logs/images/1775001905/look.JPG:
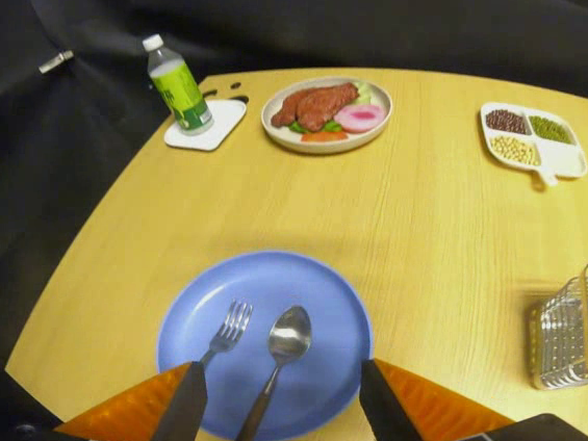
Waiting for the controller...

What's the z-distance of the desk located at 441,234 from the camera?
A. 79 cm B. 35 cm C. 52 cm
B. 35 cm
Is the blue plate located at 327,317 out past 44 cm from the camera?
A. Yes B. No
B. No
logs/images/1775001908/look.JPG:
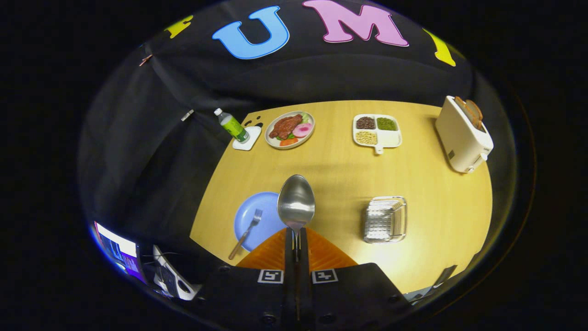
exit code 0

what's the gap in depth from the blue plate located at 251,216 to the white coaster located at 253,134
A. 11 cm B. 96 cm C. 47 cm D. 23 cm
D. 23 cm
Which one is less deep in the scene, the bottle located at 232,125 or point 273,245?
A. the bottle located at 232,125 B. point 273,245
B. point 273,245
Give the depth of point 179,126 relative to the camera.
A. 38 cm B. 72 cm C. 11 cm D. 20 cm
B. 72 cm
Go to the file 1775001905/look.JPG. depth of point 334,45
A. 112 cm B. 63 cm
B. 63 cm
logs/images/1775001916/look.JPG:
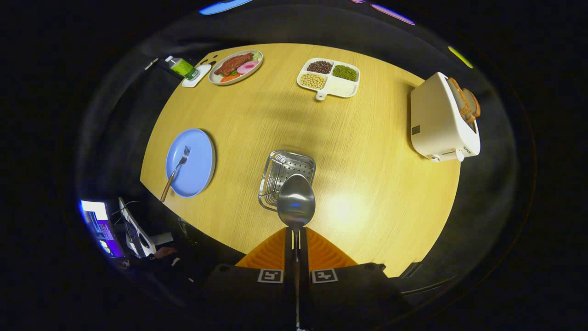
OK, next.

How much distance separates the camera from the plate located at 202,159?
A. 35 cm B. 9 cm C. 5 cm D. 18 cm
A. 35 cm
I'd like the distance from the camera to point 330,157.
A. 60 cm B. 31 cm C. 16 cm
B. 31 cm
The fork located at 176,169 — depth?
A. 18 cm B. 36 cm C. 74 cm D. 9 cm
B. 36 cm
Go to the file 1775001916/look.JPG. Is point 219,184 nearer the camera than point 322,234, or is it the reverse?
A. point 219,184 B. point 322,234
B. point 322,234
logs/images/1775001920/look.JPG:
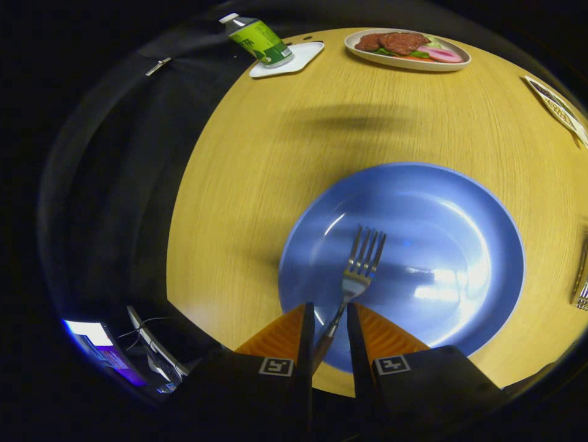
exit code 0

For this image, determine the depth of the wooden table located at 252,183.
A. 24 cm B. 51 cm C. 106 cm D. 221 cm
A. 24 cm
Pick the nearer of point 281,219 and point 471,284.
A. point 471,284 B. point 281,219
A. point 471,284
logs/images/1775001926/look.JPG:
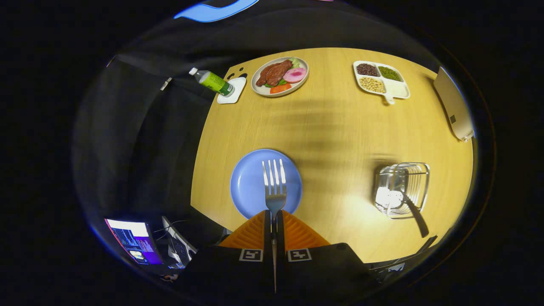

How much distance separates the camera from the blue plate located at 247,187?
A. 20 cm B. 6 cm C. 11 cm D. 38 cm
D. 38 cm
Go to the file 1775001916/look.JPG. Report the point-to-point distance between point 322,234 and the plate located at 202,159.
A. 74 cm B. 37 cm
B. 37 cm
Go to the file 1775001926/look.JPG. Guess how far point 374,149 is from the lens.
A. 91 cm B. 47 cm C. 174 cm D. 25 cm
D. 25 cm
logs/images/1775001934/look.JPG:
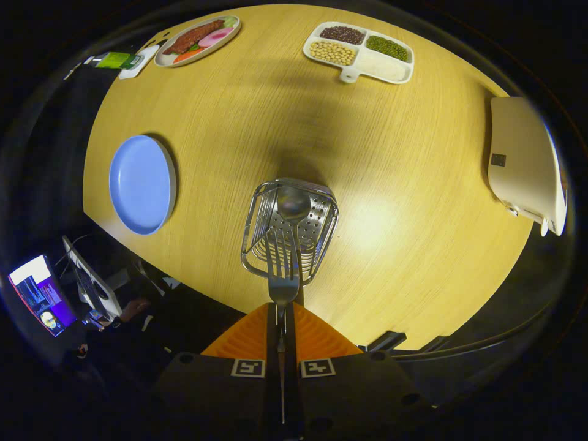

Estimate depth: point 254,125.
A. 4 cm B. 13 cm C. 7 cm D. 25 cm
D. 25 cm
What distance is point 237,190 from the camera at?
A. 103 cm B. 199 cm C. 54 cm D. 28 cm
D. 28 cm
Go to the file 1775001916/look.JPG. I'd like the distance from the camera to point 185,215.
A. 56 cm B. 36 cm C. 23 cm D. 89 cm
B. 36 cm
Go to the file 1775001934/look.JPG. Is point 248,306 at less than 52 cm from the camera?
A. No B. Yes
B. Yes
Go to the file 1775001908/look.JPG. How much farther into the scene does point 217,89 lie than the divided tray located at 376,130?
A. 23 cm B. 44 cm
A. 23 cm
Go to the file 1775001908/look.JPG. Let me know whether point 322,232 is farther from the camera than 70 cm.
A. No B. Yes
A. No
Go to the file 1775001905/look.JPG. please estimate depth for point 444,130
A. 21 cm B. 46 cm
B. 46 cm
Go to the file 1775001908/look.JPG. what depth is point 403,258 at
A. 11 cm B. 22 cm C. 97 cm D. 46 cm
B. 22 cm
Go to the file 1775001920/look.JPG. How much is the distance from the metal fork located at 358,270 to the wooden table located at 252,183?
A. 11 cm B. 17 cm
B. 17 cm
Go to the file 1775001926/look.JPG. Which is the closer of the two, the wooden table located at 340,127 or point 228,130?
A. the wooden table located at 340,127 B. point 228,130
A. the wooden table located at 340,127
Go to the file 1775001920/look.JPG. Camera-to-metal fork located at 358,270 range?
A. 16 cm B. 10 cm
A. 16 cm
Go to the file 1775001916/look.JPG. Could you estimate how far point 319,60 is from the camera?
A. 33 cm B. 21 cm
A. 33 cm
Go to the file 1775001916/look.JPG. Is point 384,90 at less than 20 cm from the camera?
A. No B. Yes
A. No
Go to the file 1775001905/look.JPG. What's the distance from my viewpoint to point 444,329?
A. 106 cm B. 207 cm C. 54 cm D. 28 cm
D. 28 cm
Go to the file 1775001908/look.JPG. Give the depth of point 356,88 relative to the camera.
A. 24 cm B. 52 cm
B. 52 cm
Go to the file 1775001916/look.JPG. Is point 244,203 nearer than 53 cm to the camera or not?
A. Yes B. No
A. Yes
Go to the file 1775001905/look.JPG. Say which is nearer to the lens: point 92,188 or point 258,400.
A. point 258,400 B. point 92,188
A. point 258,400
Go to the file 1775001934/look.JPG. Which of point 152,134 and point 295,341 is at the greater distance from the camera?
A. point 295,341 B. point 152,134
B. point 152,134
